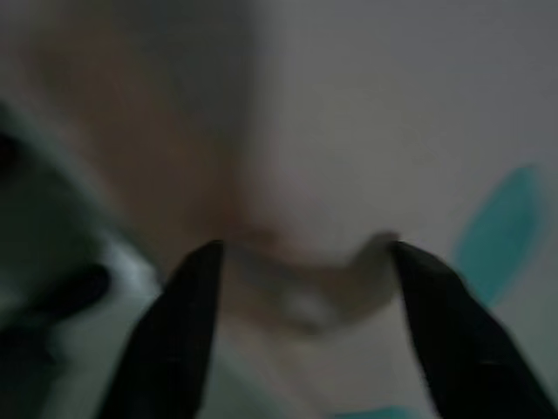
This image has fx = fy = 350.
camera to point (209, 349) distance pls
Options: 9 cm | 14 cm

9 cm

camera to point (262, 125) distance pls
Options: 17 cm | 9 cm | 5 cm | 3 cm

9 cm

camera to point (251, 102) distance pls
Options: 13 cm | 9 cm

9 cm

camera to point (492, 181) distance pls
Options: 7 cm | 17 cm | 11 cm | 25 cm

11 cm

